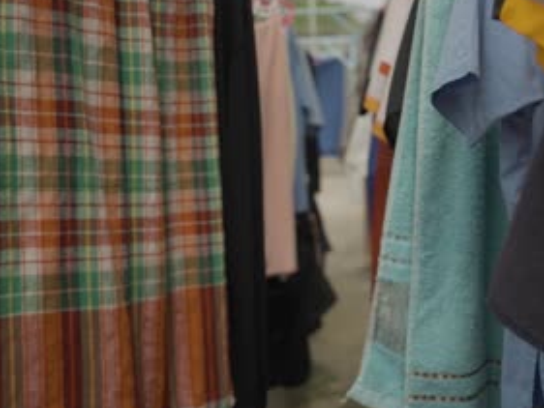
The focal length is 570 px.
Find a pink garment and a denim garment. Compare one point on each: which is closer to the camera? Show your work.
Pink garment: at (277, 145), depth ~ 143.0 cm
Denim garment: at (302, 118), depth ~ 192.8 cm
Depths: 143.0 < 192.8
Answer: pink garment
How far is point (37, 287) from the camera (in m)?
0.918
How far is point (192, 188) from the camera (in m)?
1.046
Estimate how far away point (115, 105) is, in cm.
97.7
